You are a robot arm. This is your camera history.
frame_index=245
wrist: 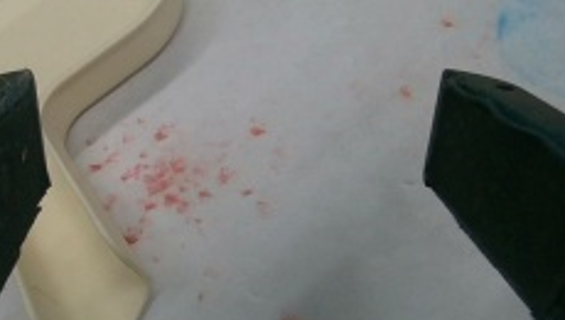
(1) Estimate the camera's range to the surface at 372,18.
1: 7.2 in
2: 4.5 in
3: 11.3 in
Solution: 1
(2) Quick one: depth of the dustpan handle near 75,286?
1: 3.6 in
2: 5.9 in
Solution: 2
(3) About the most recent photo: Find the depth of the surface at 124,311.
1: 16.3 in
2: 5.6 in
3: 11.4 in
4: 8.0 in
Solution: 2
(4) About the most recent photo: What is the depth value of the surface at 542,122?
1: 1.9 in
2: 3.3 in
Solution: 2
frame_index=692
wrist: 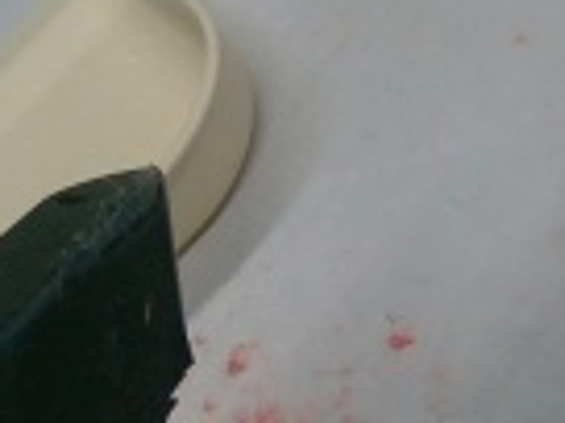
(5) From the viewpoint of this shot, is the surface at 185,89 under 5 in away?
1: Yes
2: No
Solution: 2
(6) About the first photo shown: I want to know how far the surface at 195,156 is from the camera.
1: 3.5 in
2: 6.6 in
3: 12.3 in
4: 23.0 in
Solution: 2
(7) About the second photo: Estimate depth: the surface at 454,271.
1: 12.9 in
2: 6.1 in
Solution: 2
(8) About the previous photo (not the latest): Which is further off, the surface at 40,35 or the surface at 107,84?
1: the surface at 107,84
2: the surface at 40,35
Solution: 2
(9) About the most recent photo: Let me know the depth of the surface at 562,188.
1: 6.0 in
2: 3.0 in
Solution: 1
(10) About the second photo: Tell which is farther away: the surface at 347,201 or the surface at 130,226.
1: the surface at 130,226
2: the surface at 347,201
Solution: 2
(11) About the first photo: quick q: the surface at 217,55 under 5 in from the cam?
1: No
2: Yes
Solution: 1
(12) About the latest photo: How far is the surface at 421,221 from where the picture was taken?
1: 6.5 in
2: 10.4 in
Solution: 1
